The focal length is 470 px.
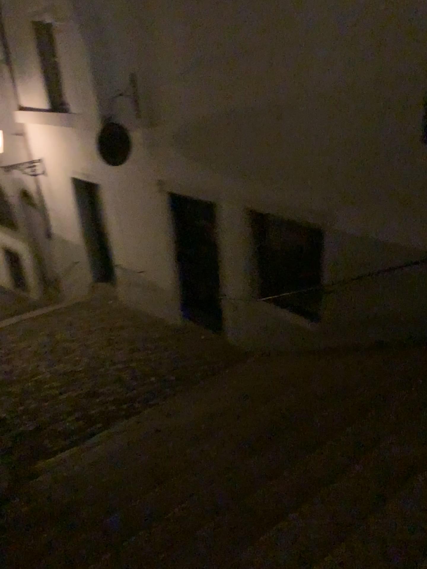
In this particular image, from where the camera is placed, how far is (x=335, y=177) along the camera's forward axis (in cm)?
457

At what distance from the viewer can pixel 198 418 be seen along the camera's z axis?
4.37m

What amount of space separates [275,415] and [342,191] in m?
2.22

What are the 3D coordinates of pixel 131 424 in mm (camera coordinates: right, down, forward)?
(-851, 1531, 4965)

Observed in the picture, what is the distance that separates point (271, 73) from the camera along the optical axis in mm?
4812

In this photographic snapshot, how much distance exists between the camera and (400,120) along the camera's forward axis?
388 cm

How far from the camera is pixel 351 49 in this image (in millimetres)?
4004

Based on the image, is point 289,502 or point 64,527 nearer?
point 289,502

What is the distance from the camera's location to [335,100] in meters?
4.28

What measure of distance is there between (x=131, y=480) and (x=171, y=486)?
51 cm

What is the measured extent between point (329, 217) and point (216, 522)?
3.28 m

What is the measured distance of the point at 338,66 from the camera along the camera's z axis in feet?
13.6

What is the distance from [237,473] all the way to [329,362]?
2169 millimetres

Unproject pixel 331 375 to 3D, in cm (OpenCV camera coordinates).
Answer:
(107, 88, 429)

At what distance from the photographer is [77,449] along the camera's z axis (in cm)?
473

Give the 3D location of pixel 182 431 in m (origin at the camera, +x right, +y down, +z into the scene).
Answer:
(-0.27, 1.35, 4.17)

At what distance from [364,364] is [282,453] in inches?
66.6

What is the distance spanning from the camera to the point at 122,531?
2674mm

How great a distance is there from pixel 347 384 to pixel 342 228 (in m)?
1.61
